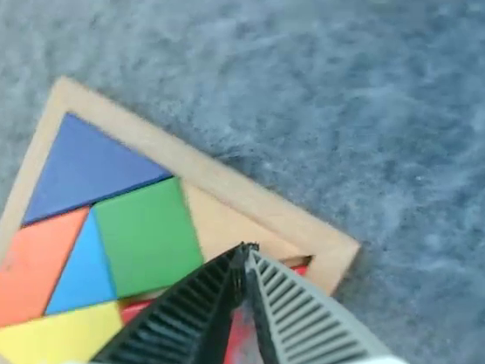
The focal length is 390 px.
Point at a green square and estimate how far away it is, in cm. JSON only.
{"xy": [146, 230], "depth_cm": 13.3}
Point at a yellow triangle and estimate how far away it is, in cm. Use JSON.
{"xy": [38, 345], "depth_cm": 15.0}
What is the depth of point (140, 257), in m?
0.134
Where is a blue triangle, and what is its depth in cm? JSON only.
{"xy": [88, 168], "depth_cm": 14.0}
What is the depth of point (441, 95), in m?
0.111
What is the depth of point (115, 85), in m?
0.146
